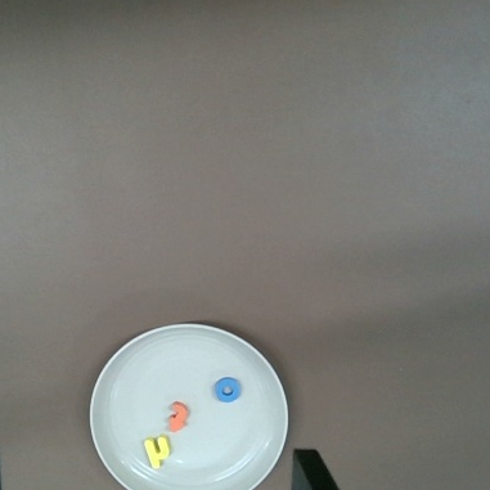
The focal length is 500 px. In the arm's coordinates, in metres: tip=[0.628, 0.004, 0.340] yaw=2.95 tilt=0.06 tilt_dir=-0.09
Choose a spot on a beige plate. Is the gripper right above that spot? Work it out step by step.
Beige plate: pixel (136, 387)
Where the gripper would land: (189, 296)
Offset right in the picture ≈ -0.055 m
Offset up in the picture ≈ -0.094 m
Picture right, in the arm's axes = (cos(yaw), sin(yaw)) = (cos(2.95), sin(2.95)) = (-0.982, 0.190)
Picture up, in the arm's axes = (-sin(yaw), cos(yaw)) = (-0.190, -0.982)
Move = offset right * picture right + offset up * picture up = -0.055 * (-0.982, 0.190) + (-0.094) * (-0.190, -0.982) = (0.072, 0.082) m
Goal = tip + move = (0.628, 0.004) + (0.072, 0.082) = (0.700, 0.086) m
Distance to move = sqrt(0.072^2 + 0.082^2) = 0.109 m
Lined up (within 0.02 m)? 0.109 >= 0.02, so no
